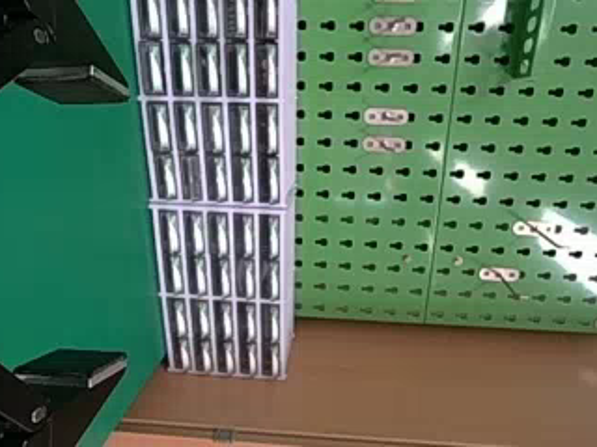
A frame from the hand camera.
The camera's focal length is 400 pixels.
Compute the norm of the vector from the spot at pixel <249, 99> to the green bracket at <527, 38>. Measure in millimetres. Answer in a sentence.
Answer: The vector from the spot at pixel <249, 99> to the green bracket at <527, 38> has a length of 449 mm.
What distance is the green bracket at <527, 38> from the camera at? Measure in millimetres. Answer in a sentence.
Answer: The green bracket at <527, 38> is at a depth of 623 mm.
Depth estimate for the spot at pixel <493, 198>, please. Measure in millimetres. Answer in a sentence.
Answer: From the lens, the spot at pixel <493, 198> is about 741 mm away.
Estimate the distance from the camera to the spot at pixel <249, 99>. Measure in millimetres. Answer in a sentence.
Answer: From where the picture was taken, the spot at pixel <249, 99> is about 589 mm away.
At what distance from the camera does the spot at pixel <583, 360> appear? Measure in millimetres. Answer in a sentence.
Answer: The spot at pixel <583, 360> appears at a camera distance of 755 mm.
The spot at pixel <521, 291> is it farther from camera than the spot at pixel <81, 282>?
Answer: yes
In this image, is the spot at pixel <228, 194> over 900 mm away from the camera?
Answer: no
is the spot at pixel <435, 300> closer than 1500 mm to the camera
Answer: yes
